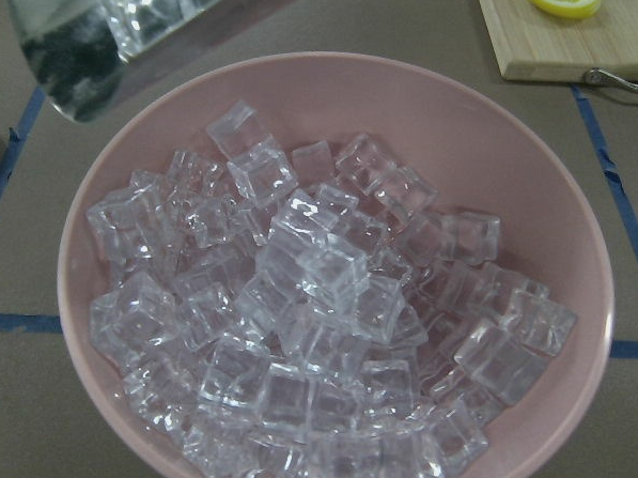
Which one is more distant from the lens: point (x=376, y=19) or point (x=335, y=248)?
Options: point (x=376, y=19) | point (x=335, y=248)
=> point (x=376, y=19)
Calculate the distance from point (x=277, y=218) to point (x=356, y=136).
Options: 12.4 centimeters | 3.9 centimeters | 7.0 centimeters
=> 7.0 centimeters
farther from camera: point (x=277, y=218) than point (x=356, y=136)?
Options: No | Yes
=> No
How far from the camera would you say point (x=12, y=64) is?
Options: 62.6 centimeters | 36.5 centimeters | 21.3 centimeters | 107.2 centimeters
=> 36.5 centimeters
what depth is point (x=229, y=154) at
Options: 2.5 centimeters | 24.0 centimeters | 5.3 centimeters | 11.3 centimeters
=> 24.0 centimeters
